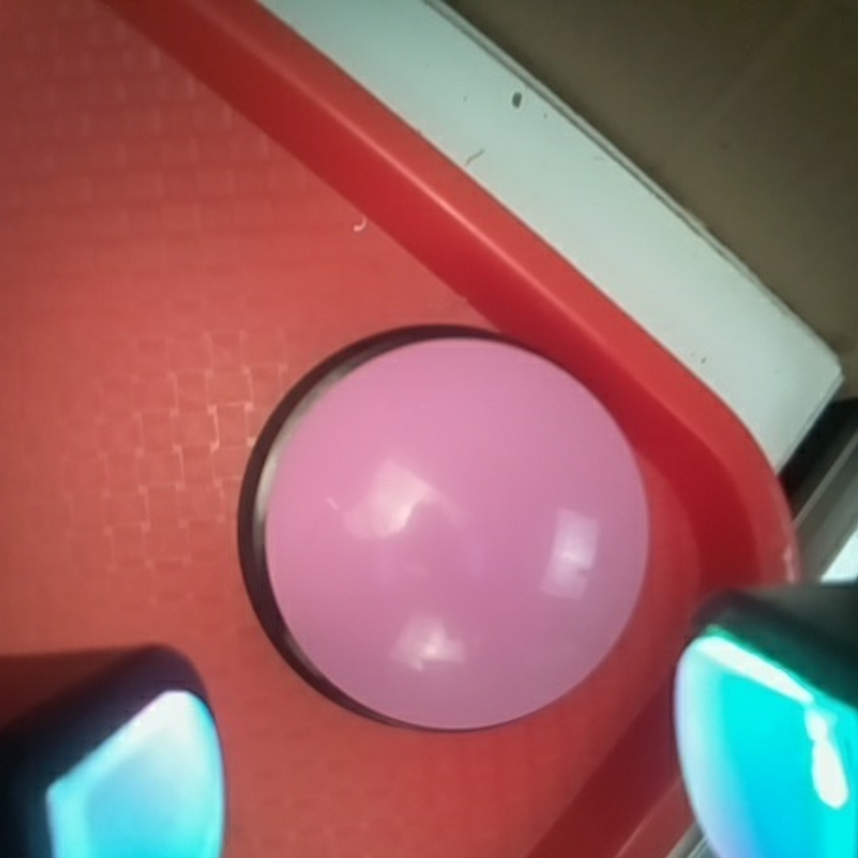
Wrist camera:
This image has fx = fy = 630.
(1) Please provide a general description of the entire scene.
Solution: A glossy pink dome with a dark rim rests near the corner of a red tray with a textured surface. Two gripper fingers with bright bluish surfaces appear at the lower left and lower right edges. Beyond the raised edge of the tray, a white surface and a brownish area are visible.
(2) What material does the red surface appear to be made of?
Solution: The red surface appears to be made of plastic.
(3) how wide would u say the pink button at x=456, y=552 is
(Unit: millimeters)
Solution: 72 mm
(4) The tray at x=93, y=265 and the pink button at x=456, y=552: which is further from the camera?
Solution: The tray
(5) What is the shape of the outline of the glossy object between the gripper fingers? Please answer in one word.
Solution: Round
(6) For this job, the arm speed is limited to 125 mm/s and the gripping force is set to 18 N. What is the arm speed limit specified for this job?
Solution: 125 mm/s
